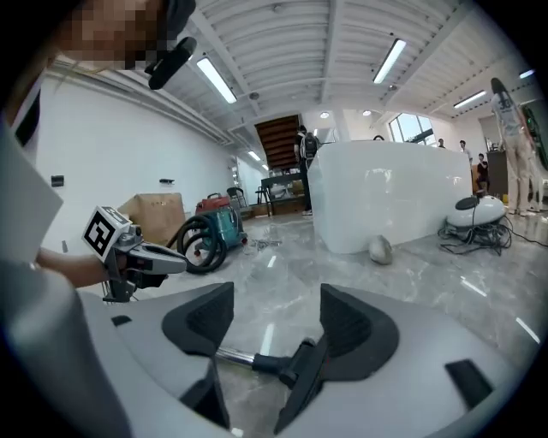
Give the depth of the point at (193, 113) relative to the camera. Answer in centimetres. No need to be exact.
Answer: Roughly 203 cm.
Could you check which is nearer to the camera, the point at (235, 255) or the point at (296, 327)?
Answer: The point at (296, 327).
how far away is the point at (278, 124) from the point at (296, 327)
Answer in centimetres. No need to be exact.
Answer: Roughly 461 cm.
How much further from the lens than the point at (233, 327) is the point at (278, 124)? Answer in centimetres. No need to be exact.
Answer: Roughly 322 cm.
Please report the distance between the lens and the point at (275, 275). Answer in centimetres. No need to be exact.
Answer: Roughly 55 cm.
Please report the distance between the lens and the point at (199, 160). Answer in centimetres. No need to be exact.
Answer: Roughly 286 cm.
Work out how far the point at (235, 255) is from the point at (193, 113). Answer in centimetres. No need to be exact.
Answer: Roughly 316 cm.
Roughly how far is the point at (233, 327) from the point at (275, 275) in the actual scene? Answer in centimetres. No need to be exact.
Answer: Roughly 29 cm.
